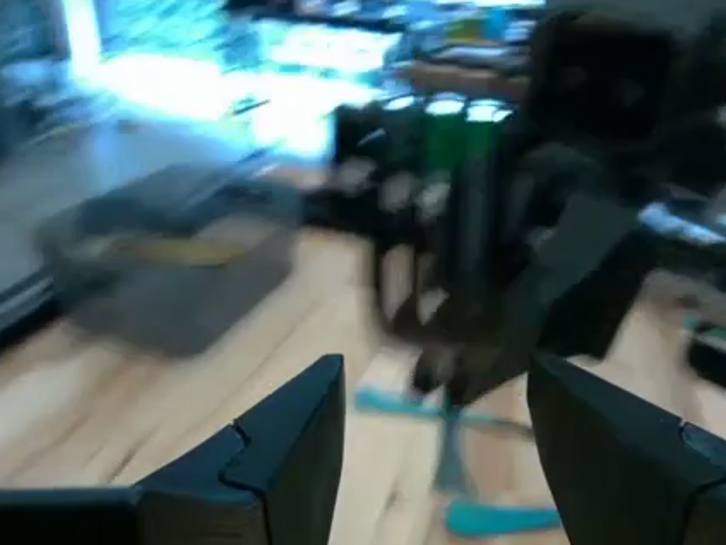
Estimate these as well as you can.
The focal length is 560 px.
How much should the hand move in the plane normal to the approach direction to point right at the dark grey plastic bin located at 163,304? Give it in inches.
Left by 6.5 inches / down by 3.5 inches.
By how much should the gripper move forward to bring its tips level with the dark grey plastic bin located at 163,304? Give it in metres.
~0.257 metres.
